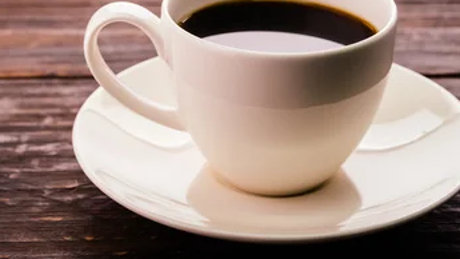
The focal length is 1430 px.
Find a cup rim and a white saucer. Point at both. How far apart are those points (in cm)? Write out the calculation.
Cup rim: at (282, 55), depth ≈ 48.8 cm
White saucer: at (344, 206), depth ≈ 51.4 cm
Difference in the image plane ≈ 5.9 cm
Depth difference = 51.4 - 48.8 = 2.6 cm
Distance = √(difference in the image plane² + depth difference²) = √(5.9² + 2.6²) = 6.4 cm
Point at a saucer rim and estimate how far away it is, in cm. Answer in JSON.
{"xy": [283, 236], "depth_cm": 47.5}
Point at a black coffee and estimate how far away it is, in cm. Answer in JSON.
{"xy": [276, 26], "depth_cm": 55.9}
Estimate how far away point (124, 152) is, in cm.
54.6
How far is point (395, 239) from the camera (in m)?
0.508
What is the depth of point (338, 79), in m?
0.496
